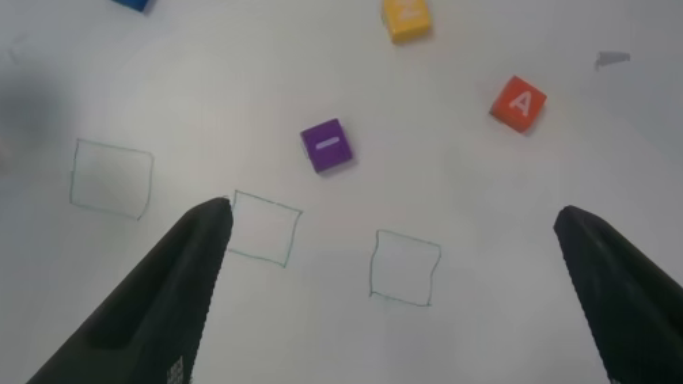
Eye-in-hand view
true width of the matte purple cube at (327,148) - 2.8 cm.
